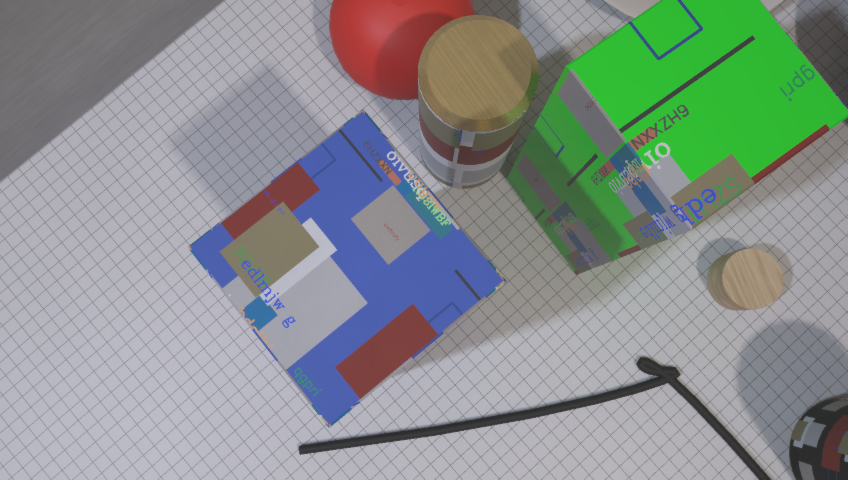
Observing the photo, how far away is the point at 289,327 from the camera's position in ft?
0.751

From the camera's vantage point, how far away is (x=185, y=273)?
439 millimetres

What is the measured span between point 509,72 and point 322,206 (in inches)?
4.86

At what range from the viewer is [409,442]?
426 mm

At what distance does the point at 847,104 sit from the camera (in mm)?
452

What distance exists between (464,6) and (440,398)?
222mm

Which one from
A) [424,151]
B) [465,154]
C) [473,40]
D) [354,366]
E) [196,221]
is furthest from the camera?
[196,221]

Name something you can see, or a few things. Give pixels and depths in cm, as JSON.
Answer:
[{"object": "cylinder", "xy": [745, 280], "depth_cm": 41.5}, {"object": "can", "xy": [473, 98], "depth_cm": 31.4}]

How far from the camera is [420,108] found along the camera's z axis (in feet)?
1.136

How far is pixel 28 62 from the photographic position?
55.90 inches

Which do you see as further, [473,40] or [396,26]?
[396,26]

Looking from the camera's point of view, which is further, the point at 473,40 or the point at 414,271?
the point at 473,40

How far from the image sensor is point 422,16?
1.250 feet

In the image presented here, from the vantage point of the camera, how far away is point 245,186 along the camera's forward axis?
446 millimetres

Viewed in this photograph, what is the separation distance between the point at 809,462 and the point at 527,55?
0.895 ft

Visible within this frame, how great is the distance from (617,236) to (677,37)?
96 millimetres

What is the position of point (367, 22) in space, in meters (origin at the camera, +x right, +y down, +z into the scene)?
(-0.030, -0.114, 0.383)

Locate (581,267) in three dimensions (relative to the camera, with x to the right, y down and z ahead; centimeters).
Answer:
(9.0, 1.6, 41.6)
